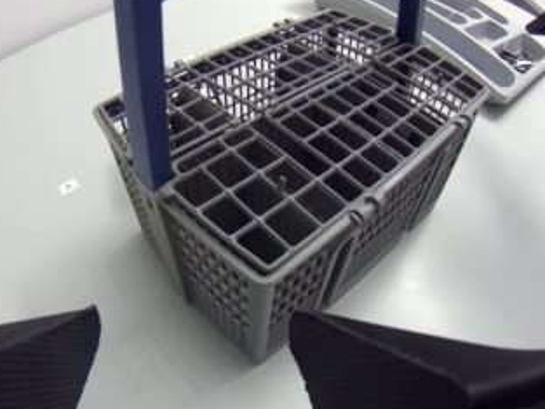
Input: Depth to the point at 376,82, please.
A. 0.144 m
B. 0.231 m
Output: B
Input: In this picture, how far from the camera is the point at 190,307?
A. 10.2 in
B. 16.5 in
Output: A
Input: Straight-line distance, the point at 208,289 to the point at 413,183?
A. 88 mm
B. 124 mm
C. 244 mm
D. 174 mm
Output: B
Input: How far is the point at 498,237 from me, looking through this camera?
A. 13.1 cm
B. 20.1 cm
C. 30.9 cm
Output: C
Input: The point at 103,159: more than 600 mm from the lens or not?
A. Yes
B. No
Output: B
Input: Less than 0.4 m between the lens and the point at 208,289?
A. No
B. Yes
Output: B
